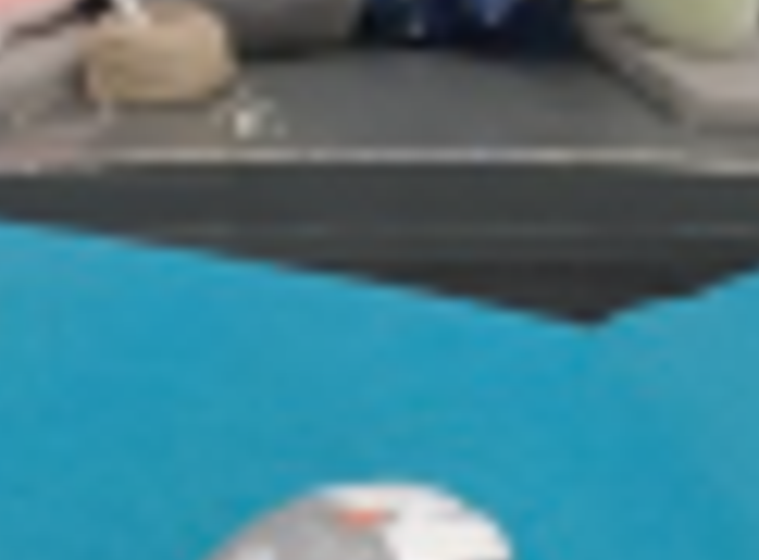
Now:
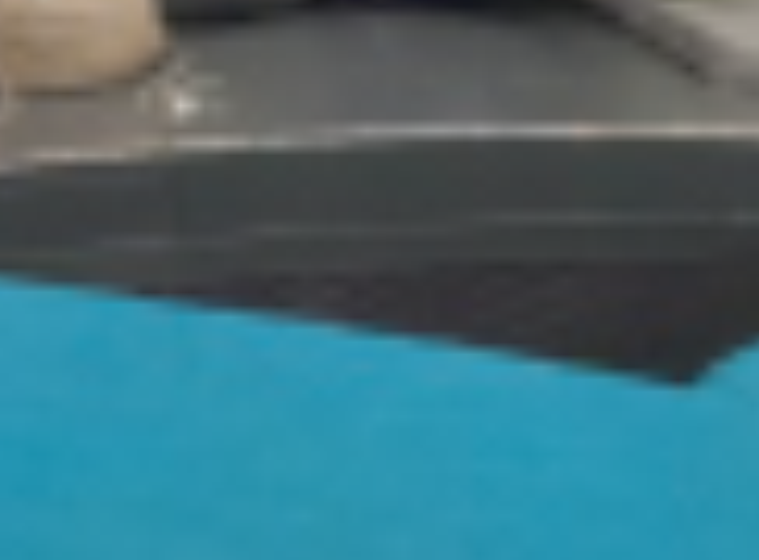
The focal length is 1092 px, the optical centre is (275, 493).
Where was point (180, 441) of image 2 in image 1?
[247, 337]
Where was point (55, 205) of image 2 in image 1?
[148, 195]
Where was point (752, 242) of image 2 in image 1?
[697, 251]
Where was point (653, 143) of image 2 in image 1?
[615, 168]
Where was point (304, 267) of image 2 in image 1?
[337, 254]
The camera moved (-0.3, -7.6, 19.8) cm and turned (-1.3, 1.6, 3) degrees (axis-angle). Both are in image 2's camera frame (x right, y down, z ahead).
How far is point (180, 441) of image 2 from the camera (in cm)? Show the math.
In image 1: (247, 337)
Lens distortion: small
Corrected for the turn = (247, 337) rotated by (1.3, -1.6, -3) degrees = (207, 314)
Disparity in y = 314 − 441 = -127 px
Pixels from centre = 314 − 493 = -179 px
Depth = (focal length × move down − pixels from centre × move ahead) ÷ disparity = (1092 × (-7.6) − (-179) × 19.8) ÷ (-127) = (-8299.2 − (-3544.2)) ÷ (-127) = -4755 ÷ (-127) = 37.4 cm
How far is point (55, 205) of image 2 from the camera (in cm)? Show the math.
In image 1: (148, 195)
Lens distortion: too large to triangulate
Depth by eye ≈ 65.8 cm
